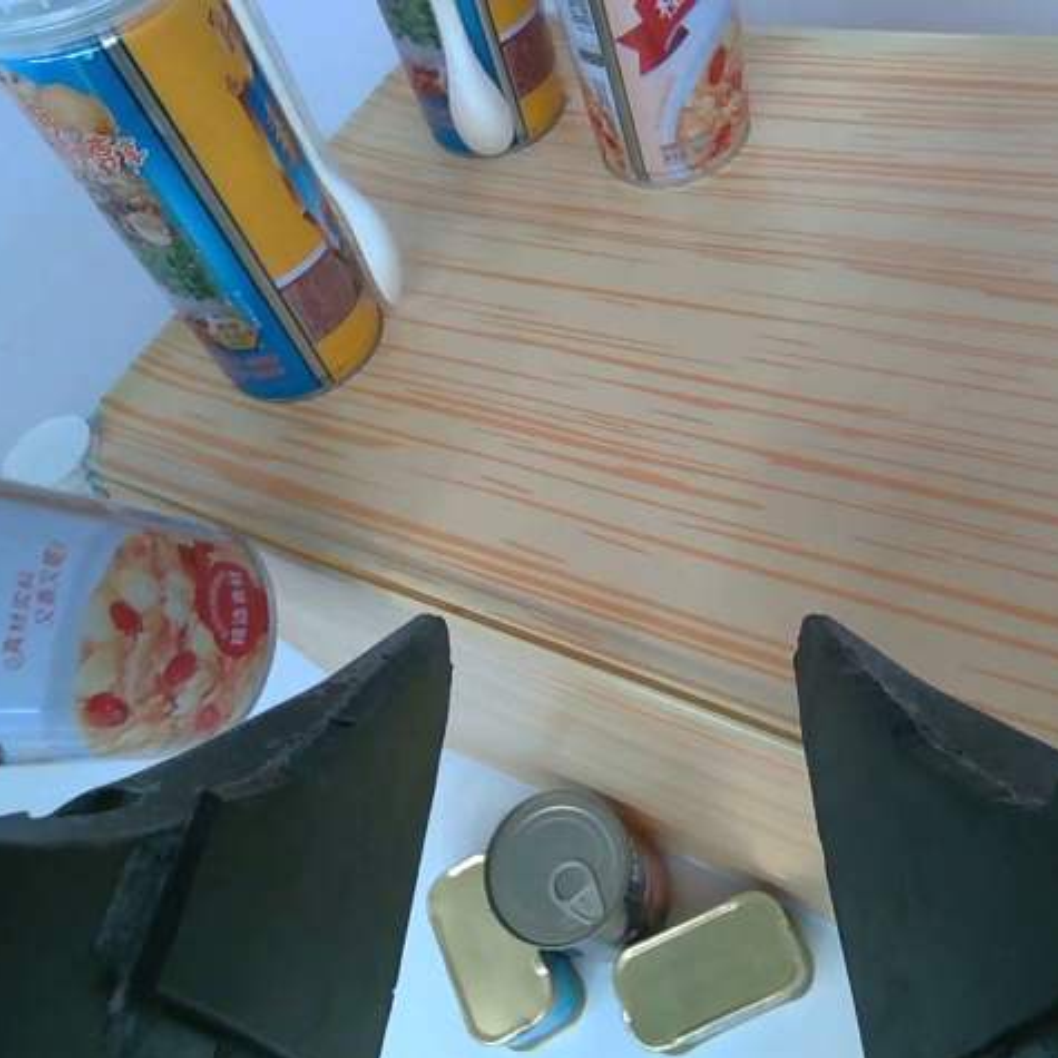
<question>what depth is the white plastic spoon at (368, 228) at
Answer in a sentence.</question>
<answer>The camera sees the white plastic spoon at (368, 228) at a depth of 306mm.</answer>
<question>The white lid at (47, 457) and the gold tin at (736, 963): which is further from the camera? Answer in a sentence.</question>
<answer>Of the white lid at (47, 457) and the gold tin at (736, 963), the camera is farther from the gold tin.</answer>
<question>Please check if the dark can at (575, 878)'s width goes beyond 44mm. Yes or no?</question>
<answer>yes</answer>
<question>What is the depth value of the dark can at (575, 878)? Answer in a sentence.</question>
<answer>The range from the camera to the dark can at (575, 878) is 421mm.</answer>
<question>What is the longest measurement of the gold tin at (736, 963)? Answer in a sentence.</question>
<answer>The estimated length of the gold tin at (736, 963) is 95mm.</answer>
